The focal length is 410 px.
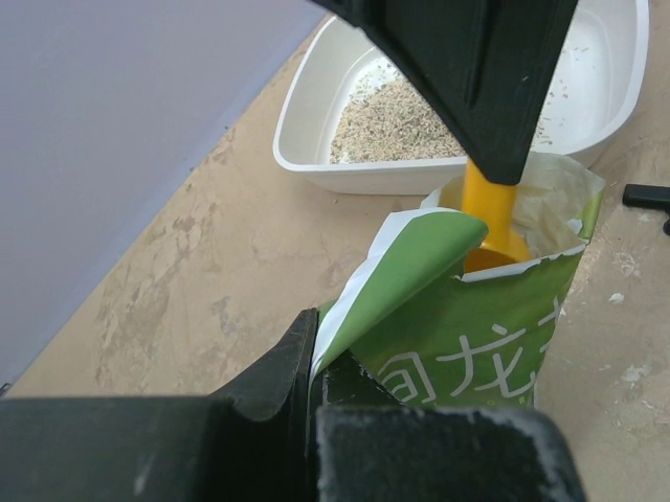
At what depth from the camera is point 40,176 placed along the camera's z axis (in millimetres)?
560

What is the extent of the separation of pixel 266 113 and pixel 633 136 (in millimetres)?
494

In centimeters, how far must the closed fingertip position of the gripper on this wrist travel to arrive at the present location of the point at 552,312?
9.6

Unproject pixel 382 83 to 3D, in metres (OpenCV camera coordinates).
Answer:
(0.056, -0.234, 0.554)

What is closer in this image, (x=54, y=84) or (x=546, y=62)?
(x=546, y=62)

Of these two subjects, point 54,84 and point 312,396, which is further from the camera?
point 54,84

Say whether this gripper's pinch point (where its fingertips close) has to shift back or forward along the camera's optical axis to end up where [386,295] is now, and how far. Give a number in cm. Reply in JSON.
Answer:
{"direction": "back", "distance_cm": 4.7}

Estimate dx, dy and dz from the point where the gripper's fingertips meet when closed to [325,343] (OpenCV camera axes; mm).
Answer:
(4, -2, -44)

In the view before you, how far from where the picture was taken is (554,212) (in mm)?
175

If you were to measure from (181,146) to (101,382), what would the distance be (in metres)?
0.377

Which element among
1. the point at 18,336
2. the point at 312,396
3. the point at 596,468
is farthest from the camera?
the point at 18,336

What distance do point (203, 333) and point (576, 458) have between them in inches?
15.75

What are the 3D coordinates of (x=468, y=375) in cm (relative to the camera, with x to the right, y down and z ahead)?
(5.0, 4.8, 16.0)

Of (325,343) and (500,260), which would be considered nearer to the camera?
(325,343)

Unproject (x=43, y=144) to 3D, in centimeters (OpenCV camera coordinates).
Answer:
(-40.5, -14.9, 54.8)

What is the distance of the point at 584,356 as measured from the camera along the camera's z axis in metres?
0.315

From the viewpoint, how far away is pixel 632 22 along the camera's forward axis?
1.146 feet

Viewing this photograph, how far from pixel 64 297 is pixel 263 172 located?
1.261 ft

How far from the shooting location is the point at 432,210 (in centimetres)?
11.5

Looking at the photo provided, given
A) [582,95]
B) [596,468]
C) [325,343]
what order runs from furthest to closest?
[582,95]
[596,468]
[325,343]

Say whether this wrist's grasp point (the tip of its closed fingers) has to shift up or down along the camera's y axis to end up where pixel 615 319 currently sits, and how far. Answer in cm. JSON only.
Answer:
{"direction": "down", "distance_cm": 2.7}

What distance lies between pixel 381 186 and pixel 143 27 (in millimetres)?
422

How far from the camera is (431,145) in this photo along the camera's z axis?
0.459m

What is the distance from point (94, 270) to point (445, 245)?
692 mm

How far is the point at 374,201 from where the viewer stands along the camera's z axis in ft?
1.555

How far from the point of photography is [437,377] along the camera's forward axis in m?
0.152

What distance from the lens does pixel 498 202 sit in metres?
0.166
